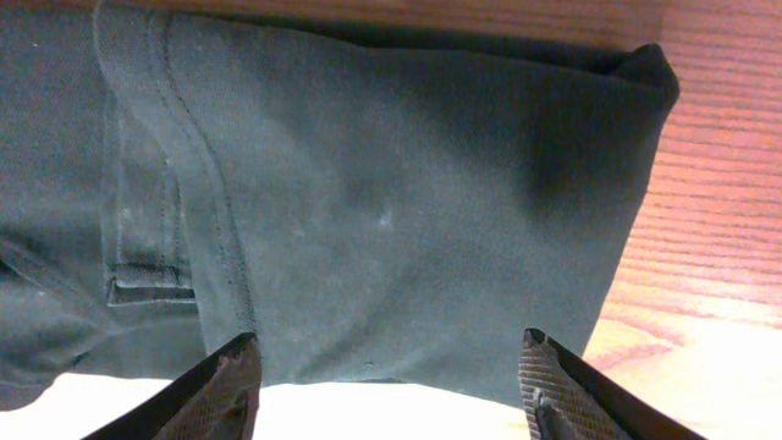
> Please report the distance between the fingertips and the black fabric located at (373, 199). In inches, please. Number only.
2.7
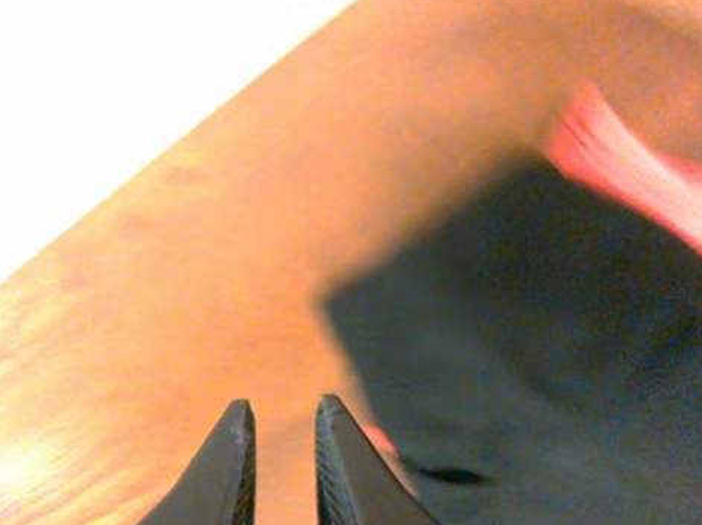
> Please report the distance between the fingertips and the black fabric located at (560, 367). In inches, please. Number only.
9.7
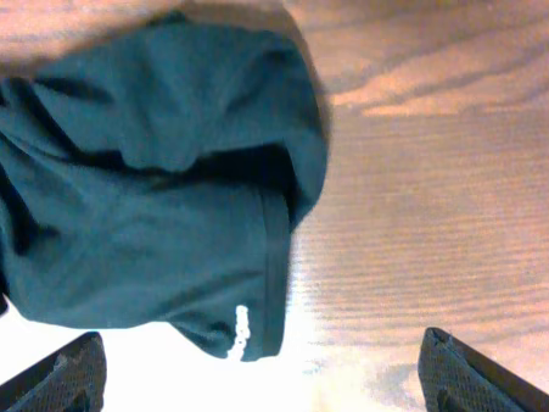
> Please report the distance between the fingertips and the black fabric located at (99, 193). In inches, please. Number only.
7.1
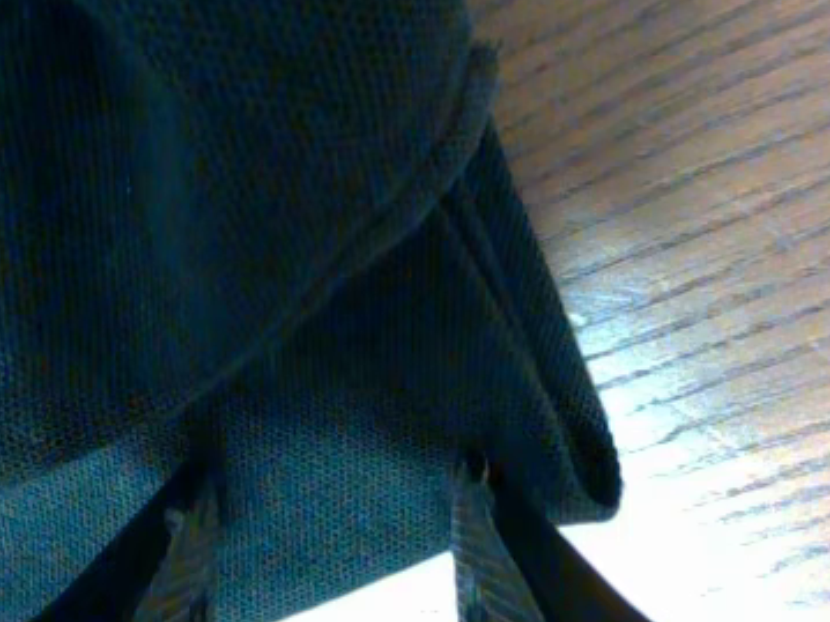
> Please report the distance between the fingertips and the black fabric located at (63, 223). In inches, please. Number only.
1.9
